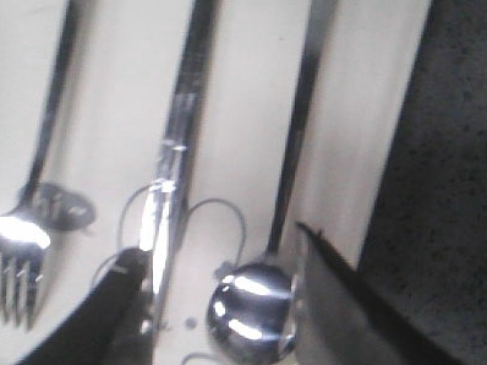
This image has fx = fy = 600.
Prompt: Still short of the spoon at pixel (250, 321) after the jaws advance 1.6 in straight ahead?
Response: yes

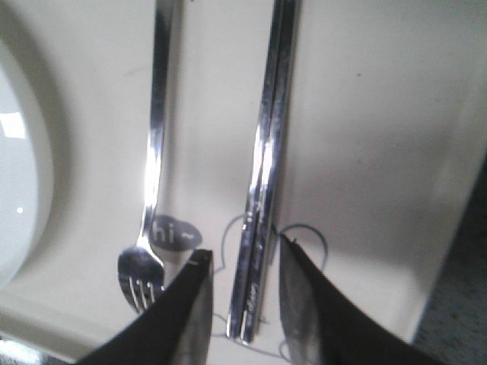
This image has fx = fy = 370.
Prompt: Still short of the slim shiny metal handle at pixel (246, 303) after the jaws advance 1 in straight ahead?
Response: yes

